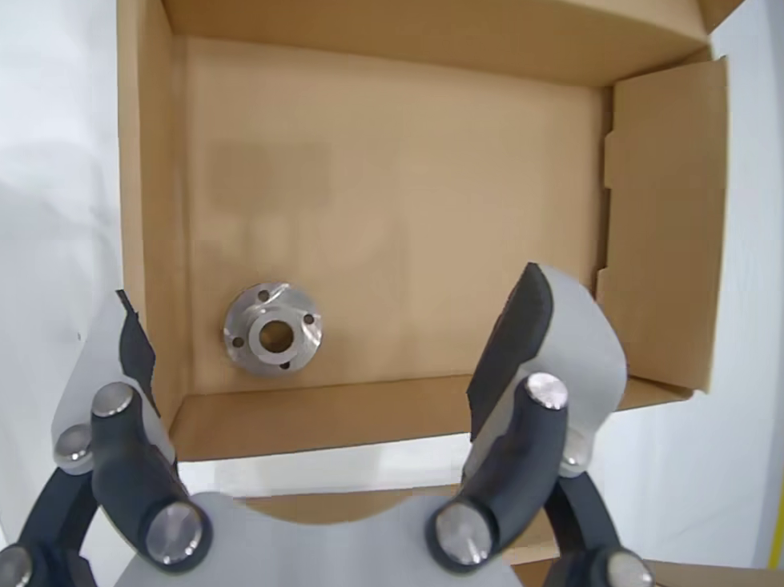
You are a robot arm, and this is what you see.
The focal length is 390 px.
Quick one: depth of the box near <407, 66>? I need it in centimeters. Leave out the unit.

23.9

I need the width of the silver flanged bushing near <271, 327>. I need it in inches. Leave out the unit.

2.1

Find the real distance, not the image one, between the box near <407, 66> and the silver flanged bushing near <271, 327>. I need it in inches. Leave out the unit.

7.1

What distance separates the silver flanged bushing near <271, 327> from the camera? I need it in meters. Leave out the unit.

0.222

